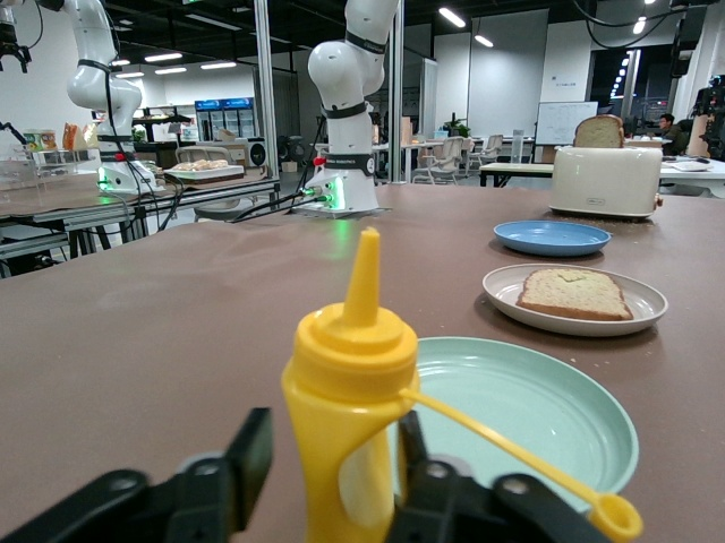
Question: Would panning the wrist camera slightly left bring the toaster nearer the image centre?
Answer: no

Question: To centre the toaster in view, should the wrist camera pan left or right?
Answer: right

